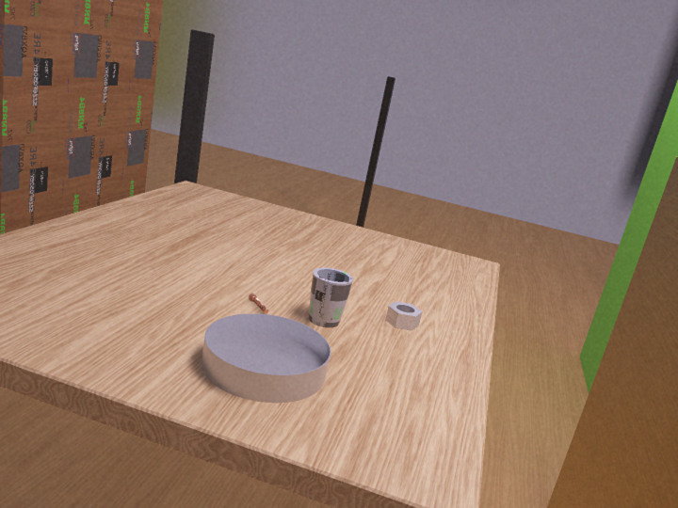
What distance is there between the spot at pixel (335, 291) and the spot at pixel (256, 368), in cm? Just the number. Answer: 15
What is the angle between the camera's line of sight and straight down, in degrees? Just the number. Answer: 72
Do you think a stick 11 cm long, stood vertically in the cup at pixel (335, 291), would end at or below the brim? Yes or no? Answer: No.
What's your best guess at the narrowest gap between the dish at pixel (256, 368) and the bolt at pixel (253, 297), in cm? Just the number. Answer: 6
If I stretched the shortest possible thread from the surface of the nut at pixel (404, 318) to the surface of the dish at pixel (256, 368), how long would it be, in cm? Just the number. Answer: 15
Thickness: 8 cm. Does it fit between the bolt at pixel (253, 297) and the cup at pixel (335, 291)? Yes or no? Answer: No.
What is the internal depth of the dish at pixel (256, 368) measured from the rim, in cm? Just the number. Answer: 2
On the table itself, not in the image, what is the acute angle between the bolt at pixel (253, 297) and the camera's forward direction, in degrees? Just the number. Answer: 36
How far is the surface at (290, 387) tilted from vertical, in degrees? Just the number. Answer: 0
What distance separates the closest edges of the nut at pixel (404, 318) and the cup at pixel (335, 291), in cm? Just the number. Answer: 6
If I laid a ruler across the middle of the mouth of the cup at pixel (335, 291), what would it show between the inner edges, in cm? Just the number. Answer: 4
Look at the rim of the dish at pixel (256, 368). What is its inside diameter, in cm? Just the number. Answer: 12
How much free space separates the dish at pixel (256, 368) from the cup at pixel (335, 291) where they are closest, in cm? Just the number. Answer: 6
